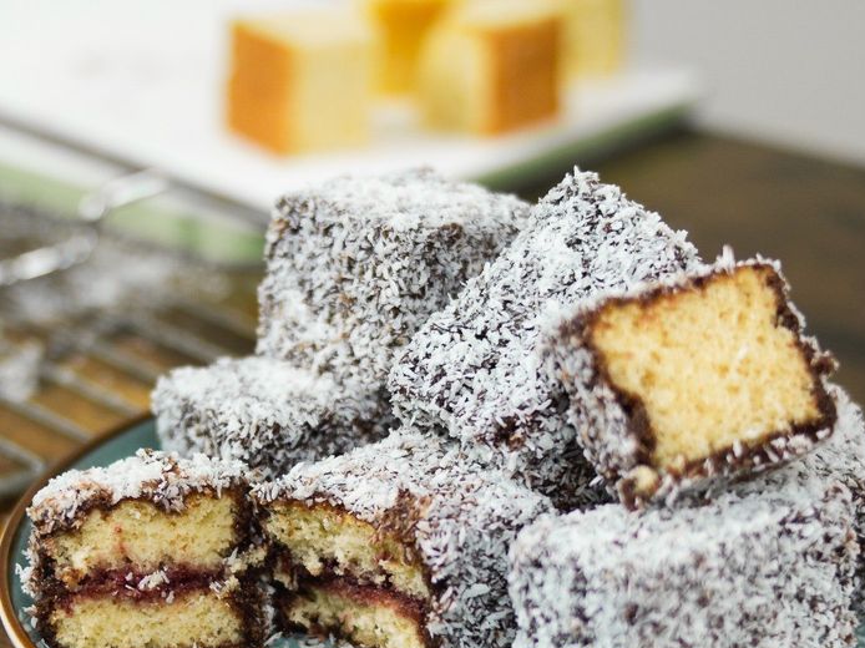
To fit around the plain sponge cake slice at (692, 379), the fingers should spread 2.0 inches.
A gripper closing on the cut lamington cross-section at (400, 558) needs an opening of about 2.2 inches.
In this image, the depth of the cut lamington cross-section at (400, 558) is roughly 16.9 inches.
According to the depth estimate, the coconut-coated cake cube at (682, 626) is 15.3 inches from the camera.
